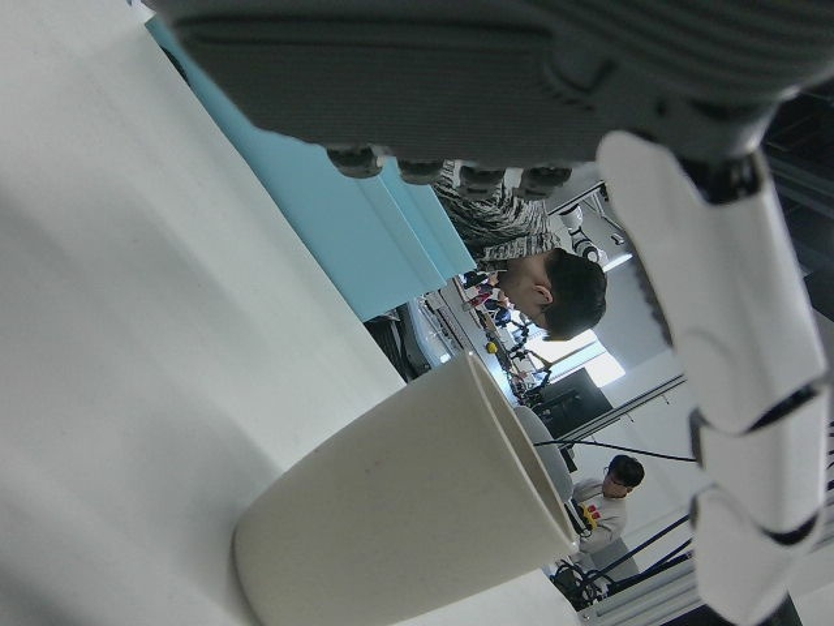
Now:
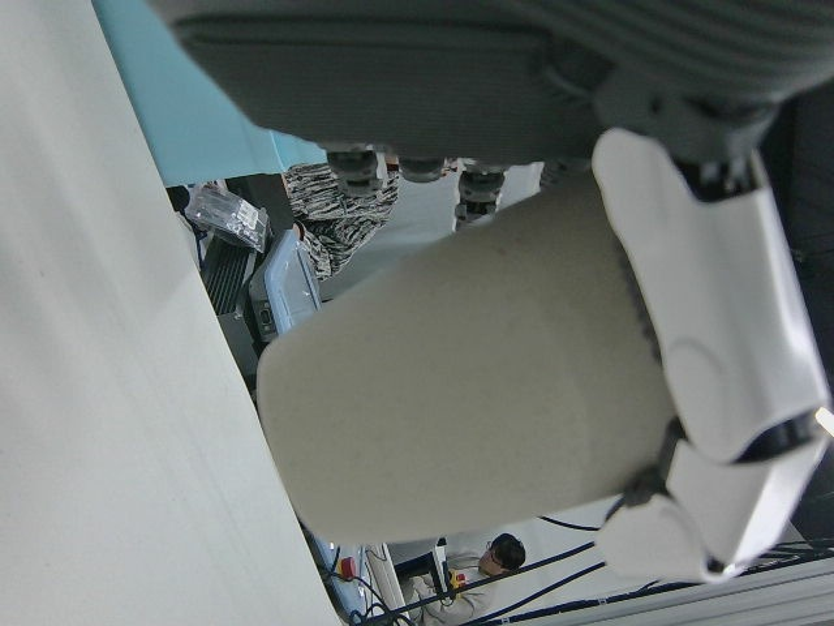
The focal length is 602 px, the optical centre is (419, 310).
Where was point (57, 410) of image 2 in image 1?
hidden
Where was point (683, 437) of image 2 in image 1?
on the gripper
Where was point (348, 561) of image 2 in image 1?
hidden
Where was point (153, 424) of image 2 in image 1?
hidden
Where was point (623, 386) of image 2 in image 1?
out of view
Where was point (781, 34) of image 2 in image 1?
on the gripper
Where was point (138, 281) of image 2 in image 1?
hidden
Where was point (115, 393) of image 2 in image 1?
hidden
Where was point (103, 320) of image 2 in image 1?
hidden
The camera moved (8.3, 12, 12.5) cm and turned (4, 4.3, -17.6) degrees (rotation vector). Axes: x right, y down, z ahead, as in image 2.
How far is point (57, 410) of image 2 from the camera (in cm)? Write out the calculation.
In image 1: hidden, so can't triangulate
Depth by eye ≈ 27.3 cm
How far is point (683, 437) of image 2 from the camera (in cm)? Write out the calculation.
In image 1: it moves with the camera, so can't triangulate
Depth by eye ≈ 8.7 cm
